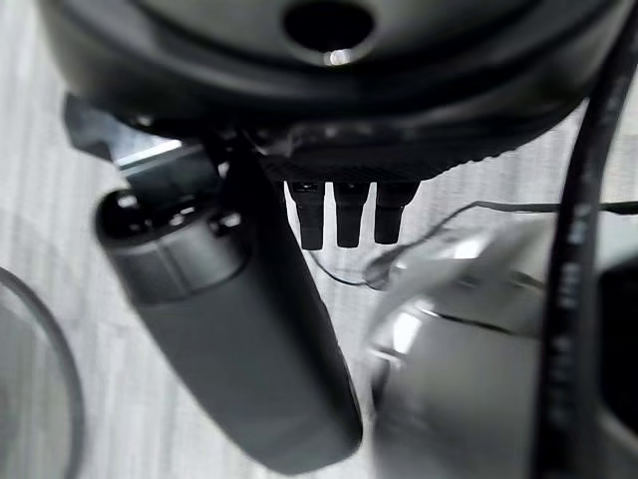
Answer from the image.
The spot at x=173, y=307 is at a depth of 64 millimetres.
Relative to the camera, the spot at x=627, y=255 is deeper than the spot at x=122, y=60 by 59 millimetres.
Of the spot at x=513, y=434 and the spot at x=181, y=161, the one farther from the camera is the spot at x=513, y=434.
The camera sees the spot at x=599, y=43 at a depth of 48 millimetres.
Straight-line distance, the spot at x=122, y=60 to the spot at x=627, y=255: 155 millimetres.
